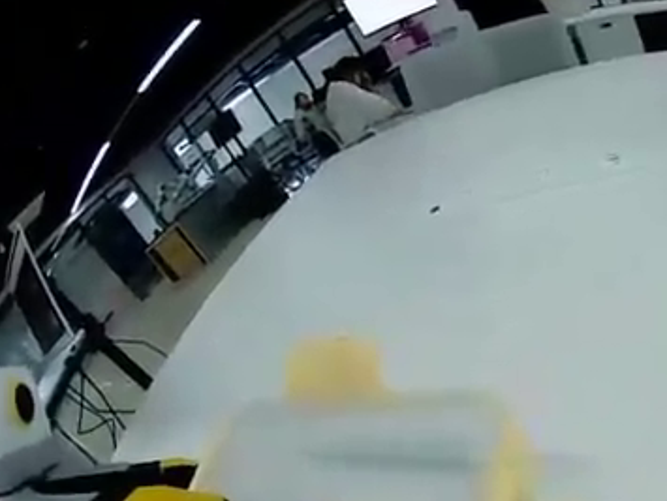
The distance from the camera to the spot at pixel <374, 104> is 2211 mm.
The spot at pixel <434, 59> lies at roughly 923 mm from the camera.
Of the spot at pixel <615, 331> and the spot at pixel <245, 289>, the shallower in depth is the spot at pixel <615, 331>.
The 3D distance between the spot at pixel <615, 331> and the spot at pixel <153, 158> comes to 6683 mm.
The camera sees the spot at pixel <357, 327> at a depth of 343 mm.
Between the spot at pixel <181, 402> and the spot at pixel <153, 158>, the one that lies farther from the camera is the spot at pixel <153, 158>.
In the real scene, the spot at pixel <434, 59> and the spot at pixel <245, 289> are separated by 737 mm, point to point.
